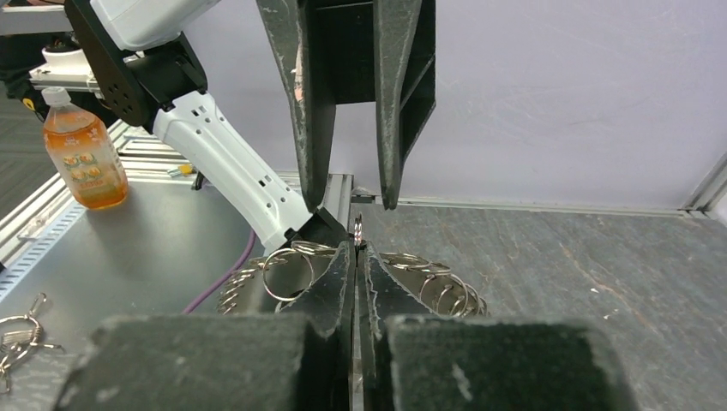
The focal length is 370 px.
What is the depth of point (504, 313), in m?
0.520
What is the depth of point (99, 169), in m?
0.608
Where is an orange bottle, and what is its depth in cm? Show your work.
Location: (79, 145)
Endpoints: (53, 88), (107, 207)
Size in the image = sqrt((107 - 53)**2 + (207 - 88)**2) = 131 px
Physical size ~ 20.4 cm
Distance from the camera = focal length * physical size / size in the image = 370 * 20.4 / 131 = 57.6 cm
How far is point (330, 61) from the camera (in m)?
0.181
